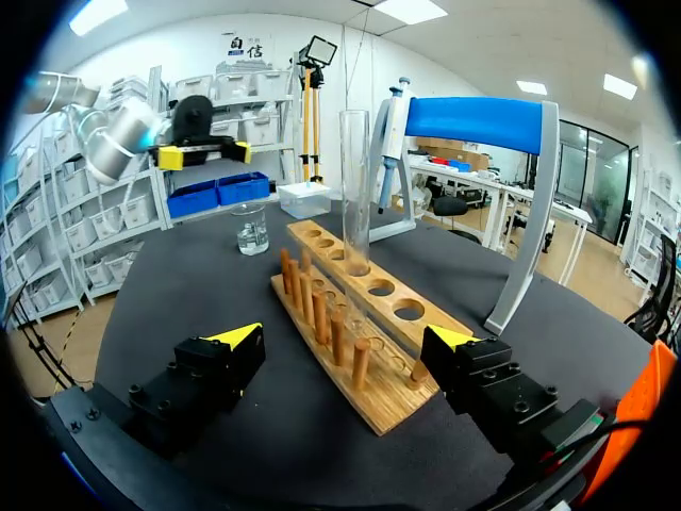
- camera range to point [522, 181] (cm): 398
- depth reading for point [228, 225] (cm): 53
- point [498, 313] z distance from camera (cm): 21
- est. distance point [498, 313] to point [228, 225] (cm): 60
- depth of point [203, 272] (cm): 33
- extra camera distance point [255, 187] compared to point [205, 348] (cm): 154
